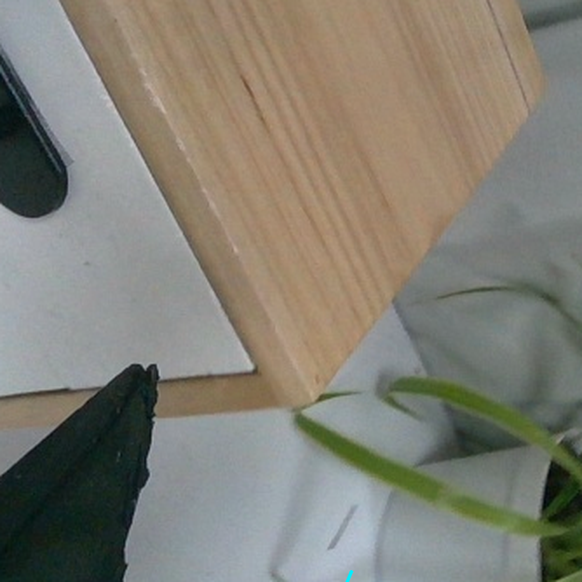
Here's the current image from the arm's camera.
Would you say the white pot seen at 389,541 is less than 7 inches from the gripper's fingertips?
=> no
